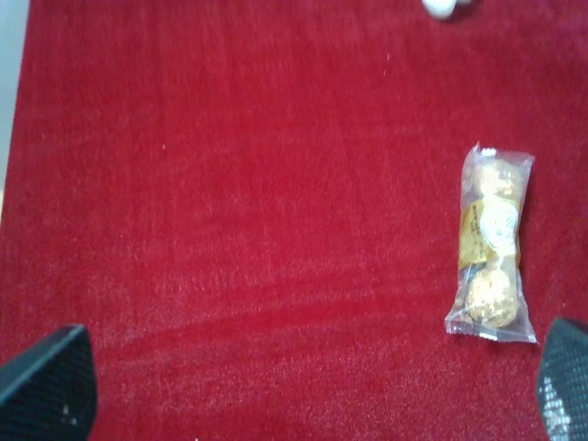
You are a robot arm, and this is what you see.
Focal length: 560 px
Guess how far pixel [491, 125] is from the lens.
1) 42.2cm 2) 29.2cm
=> 1
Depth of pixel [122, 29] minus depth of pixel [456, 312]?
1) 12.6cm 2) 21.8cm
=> 1
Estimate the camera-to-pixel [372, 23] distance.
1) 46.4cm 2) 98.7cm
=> 1
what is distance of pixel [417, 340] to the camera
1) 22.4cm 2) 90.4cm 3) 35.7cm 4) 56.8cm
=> 3
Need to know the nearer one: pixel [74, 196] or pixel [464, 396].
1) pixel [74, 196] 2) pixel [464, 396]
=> 2
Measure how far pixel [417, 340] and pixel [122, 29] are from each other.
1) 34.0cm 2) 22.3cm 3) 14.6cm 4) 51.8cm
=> 1
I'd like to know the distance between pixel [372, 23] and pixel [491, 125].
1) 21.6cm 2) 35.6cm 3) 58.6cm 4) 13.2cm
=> 4
